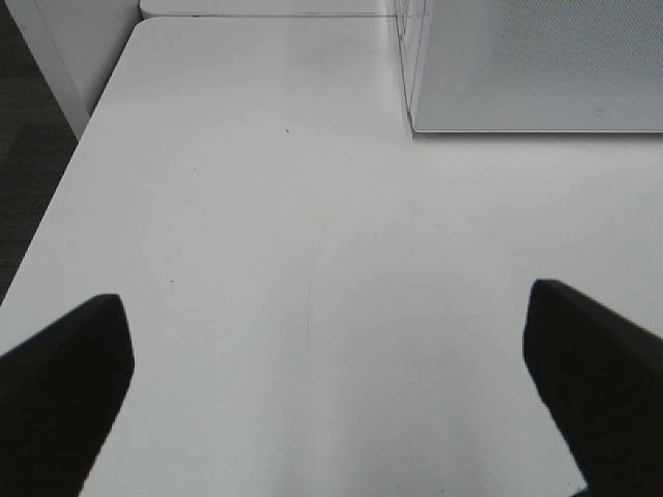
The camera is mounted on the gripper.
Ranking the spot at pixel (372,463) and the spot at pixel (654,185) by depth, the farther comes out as the spot at pixel (654,185).
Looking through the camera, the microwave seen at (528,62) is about 0.46 m away.
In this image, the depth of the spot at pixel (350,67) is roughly 0.61 m.
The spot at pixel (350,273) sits 0.43 m from the camera.
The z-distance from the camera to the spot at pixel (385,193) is 0.48 m.
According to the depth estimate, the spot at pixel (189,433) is 0.35 m from the camera.
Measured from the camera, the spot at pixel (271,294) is 0.42 m away.
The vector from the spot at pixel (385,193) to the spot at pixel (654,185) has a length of 0.25 m.
